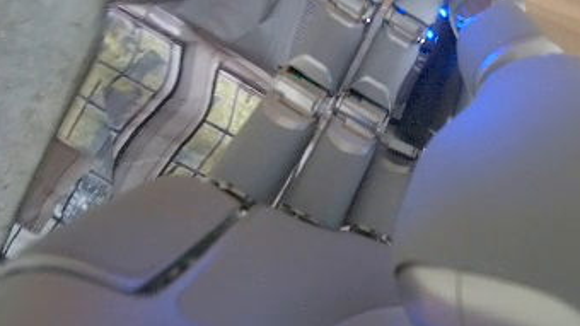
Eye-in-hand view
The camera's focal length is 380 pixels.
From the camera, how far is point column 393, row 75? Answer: I'd say 0.115 m.
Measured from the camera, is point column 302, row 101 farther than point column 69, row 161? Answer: no
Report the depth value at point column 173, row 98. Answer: Maybe 0.672 m.
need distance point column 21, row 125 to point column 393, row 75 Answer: Approximately 0.729 m.
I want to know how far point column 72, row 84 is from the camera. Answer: It's 0.749 m away.
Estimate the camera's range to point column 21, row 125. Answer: 0.710 m.
